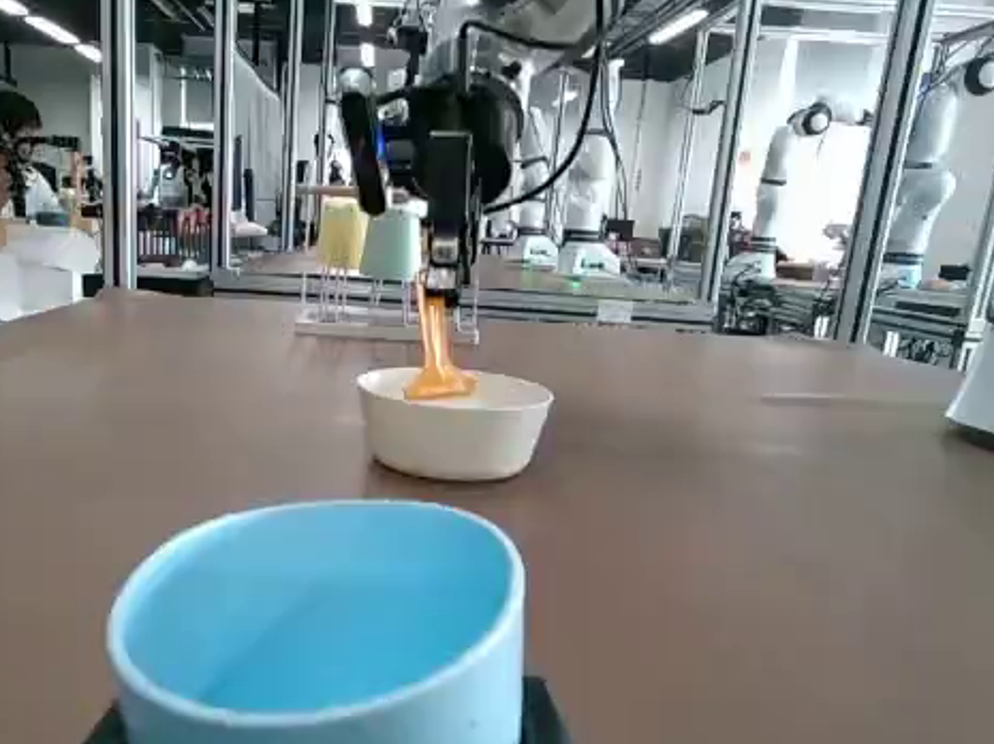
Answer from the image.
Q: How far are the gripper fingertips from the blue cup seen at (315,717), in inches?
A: Estimated at 2.4 in.
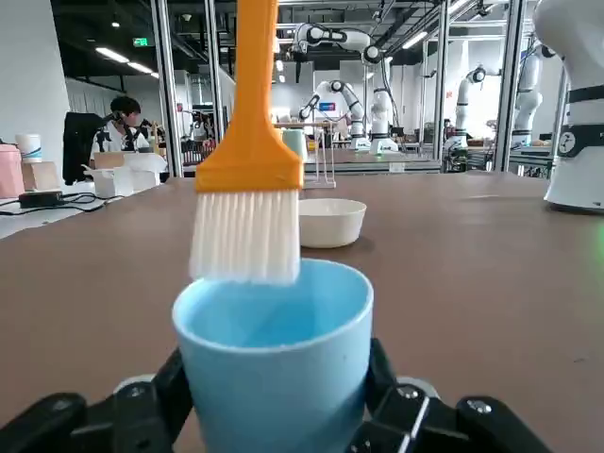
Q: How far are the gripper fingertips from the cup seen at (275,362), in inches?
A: Estimated at 2.3 in.
